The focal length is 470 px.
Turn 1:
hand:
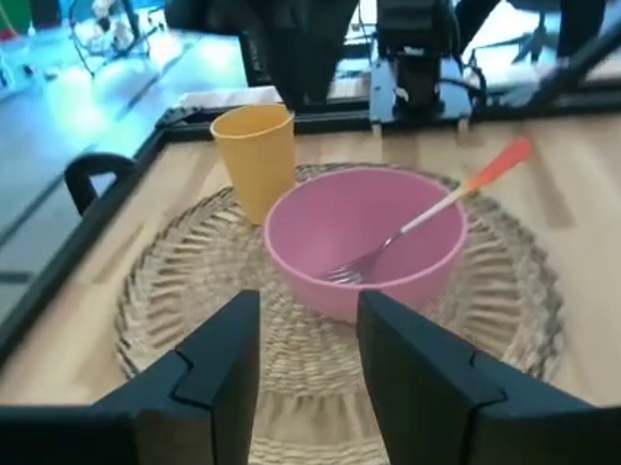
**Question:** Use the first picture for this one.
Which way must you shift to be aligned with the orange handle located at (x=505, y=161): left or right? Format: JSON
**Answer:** {"value": "right"}

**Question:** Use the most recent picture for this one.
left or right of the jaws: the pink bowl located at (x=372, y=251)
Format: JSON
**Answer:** {"value": "right"}

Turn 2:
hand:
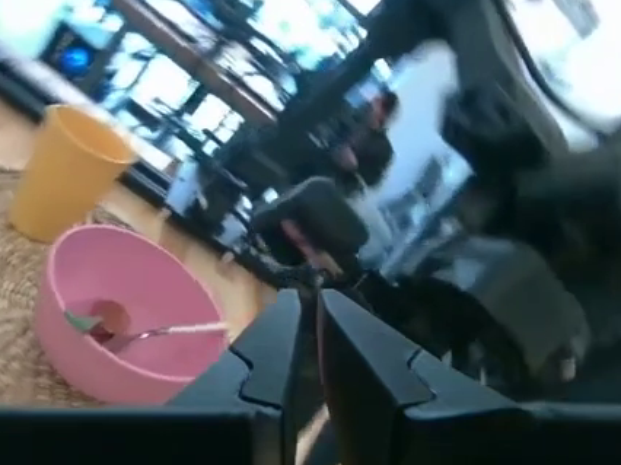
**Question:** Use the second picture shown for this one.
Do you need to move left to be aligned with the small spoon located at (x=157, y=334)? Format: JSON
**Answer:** {"value": true}

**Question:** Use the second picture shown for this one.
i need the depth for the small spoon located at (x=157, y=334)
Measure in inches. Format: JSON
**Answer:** {"value_in": 15.9}

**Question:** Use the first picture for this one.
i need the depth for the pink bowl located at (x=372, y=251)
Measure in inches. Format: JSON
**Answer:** {"value_in": 16.6}

